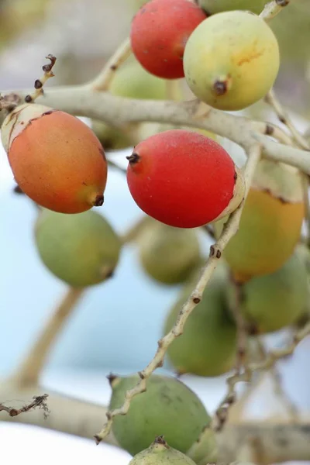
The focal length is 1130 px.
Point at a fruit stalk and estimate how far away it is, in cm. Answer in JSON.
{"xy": [190, 300], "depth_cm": 27.1}
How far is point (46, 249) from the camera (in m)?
0.373
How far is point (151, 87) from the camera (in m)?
0.429
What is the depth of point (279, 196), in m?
0.344
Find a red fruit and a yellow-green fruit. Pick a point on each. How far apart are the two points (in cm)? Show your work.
Red fruit: pixel (184, 179), depth ≈ 26.3 cm
Yellow-green fruit: pixel (266, 222), depth ≈ 34.3 cm
Difference in the image plane ≈ 2.9 cm
Depth difference = 34.3 - 26.3 = 8.0 cm
Straight-line distance = √(difference in the image plane² + depth difference²) = √(2.9² + 8.0²) = 8.5 cm
